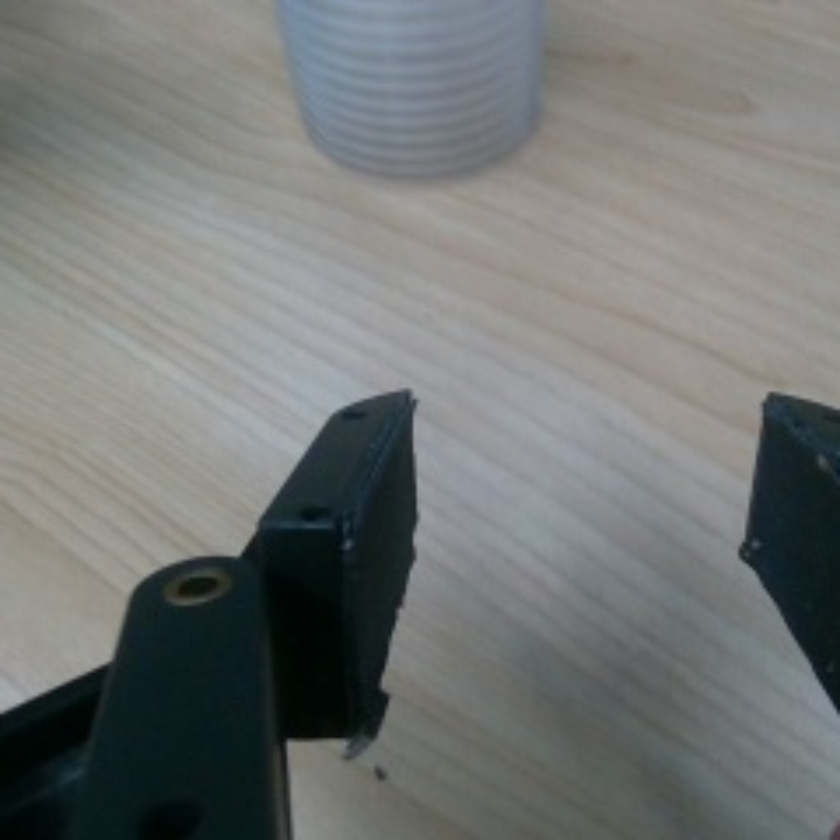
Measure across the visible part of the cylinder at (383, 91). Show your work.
Physical size ≈ 6.7 cm
Edge pixels: (295, 91), (540, 91)
Size in the image = 540 − 295 = 245 px
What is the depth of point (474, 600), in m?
0.146
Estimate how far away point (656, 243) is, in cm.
19.9
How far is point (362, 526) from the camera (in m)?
0.074
